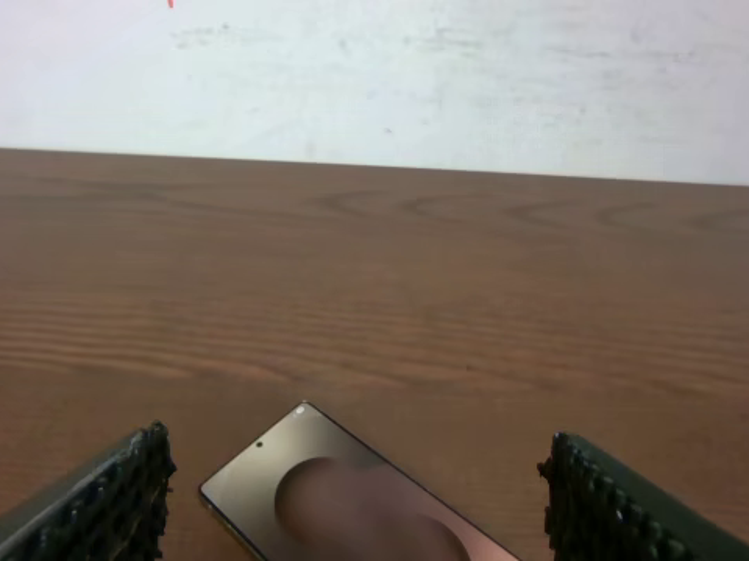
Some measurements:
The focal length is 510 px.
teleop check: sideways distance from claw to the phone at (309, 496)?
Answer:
2.9cm left.
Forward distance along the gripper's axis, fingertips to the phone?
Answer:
Approximately 10.6cm.
